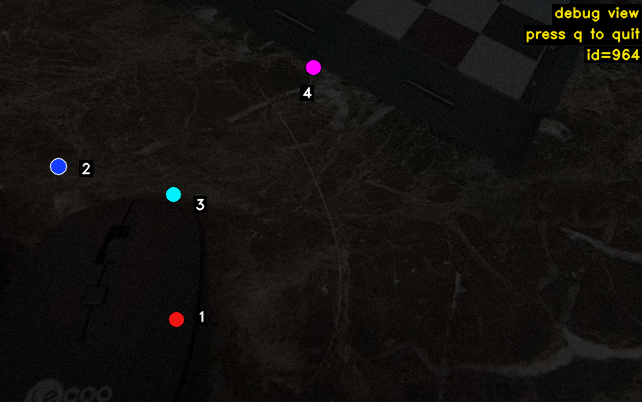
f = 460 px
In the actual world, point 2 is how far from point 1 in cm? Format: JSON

{"result_cm": 9.6}

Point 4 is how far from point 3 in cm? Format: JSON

{"result_cm": 9.2}

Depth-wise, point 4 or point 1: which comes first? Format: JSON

{"result": "point 1"}

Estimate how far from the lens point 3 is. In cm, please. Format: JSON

{"result_cm": 19.5}

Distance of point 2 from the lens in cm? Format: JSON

{"result_cm": 19.9}

